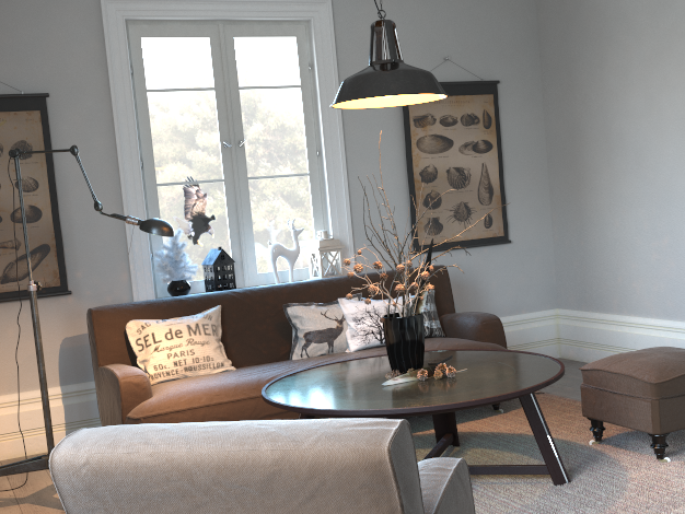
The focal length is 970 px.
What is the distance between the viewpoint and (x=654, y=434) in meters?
4.10

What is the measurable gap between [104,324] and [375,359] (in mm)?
1469

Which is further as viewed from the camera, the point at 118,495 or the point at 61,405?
the point at 61,405

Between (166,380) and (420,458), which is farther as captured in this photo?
(166,380)

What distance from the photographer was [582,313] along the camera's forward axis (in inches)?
265

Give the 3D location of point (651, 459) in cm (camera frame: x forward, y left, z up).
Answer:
(417, -136, -89)

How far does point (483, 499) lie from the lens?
3884 mm

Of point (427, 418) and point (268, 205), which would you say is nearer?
point (427, 418)

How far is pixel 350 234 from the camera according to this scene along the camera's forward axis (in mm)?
6295

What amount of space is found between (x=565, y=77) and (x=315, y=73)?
5.77ft

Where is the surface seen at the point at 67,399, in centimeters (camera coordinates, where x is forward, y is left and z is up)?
(562, 157, -82)

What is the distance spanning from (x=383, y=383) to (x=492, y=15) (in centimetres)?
362

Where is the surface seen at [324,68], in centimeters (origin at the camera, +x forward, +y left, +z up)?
(623, 11, 120)

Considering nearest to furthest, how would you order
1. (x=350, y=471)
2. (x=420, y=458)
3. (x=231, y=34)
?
(x=350, y=471) < (x=420, y=458) < (x=231, y=34)

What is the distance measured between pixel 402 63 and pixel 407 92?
0.68 ft

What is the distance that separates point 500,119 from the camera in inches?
267

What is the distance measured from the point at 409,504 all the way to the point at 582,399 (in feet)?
8.87

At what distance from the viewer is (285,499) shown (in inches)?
79.4

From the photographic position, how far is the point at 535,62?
6896 mm

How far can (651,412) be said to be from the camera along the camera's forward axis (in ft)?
13.4

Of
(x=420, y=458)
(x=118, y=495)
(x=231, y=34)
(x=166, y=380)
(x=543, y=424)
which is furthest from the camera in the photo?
(x=231, y=34)

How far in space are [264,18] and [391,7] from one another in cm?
90

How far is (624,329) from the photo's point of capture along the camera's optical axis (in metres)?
6.30
